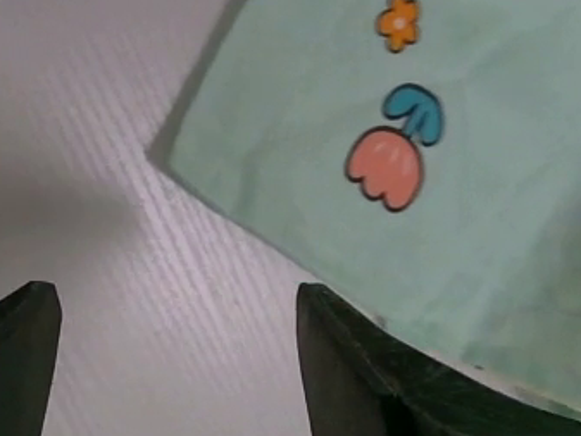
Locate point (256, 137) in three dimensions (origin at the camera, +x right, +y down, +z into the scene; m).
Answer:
(-0.010, -0.023, 0.194)

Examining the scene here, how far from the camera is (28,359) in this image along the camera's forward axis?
0.118 meters

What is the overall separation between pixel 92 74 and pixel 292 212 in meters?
0.074

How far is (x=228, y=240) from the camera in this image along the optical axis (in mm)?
196

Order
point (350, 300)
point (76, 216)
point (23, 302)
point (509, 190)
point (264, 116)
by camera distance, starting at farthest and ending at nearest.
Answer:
point (509, 190) > point (350, 300) > point (264, 116) > point (76, 216) > point (23, 302)

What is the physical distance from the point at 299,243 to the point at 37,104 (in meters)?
0.090

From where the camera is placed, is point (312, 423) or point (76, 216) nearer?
point (312, 423)

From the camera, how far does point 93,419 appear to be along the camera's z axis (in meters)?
0.183

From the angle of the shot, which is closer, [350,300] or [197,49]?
[197,49]

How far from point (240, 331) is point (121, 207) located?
56 millimetres

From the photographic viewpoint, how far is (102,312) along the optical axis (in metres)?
0.178

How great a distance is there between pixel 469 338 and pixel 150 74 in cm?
16.1

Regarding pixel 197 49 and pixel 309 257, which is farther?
pixel 309 257

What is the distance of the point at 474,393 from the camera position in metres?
0.088

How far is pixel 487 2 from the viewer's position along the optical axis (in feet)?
0.771

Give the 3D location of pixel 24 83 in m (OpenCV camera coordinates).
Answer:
(-0.063, -0.032, 0.155)

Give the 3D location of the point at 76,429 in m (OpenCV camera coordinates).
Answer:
(-0.059, 0.059, 0.180)

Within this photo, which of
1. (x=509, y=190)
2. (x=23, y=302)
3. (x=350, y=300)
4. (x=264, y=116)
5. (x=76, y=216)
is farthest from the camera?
(x=509, y=190)

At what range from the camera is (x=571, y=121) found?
272 mm

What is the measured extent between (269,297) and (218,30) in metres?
0.081

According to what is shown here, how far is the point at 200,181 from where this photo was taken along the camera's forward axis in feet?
0.613

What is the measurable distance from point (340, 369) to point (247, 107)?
0.104m

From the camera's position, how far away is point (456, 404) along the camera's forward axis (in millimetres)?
83
